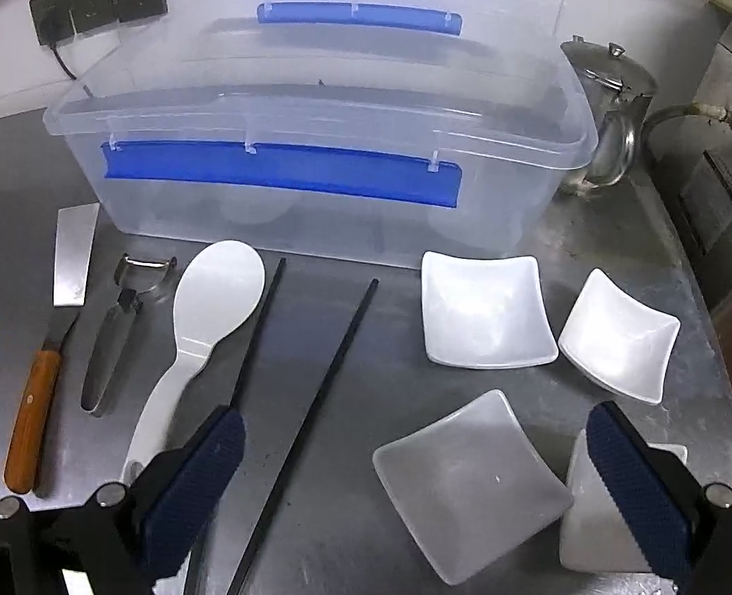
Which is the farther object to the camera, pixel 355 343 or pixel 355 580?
pixel 355 343

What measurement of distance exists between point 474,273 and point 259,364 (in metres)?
0.164

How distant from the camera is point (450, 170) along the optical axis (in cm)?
22.4

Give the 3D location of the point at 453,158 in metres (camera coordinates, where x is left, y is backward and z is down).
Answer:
(-0.047, -0.221, -0.077)

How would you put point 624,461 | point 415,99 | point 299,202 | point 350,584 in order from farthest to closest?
point 415,99
point 299,202
point 350,584
point 624,461

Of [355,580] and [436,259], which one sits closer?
[355,580]

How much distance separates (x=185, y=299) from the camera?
0.954 ft

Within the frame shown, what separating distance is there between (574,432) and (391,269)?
0.185m

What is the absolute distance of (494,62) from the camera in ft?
1.385

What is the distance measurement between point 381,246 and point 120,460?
24.1cm

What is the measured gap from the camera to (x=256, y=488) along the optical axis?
0.231m

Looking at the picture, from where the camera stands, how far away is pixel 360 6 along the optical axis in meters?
0.390

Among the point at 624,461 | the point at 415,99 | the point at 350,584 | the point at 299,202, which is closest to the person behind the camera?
the point at 624,461

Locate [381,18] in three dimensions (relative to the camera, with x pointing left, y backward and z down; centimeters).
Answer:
(-0.9, -39.4, -30.7)

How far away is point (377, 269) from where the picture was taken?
33.2 cm

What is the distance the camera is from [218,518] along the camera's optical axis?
218 mm

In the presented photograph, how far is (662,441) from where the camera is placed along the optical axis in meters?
0.247

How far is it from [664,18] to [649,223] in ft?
0.834

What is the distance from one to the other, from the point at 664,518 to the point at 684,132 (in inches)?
22.07

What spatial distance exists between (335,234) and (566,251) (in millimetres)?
210

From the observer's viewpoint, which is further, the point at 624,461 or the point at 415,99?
the point at 415,99

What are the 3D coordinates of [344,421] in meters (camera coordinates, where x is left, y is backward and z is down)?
(0.014, -0.259, 0.078)

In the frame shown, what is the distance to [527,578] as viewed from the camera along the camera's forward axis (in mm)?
196
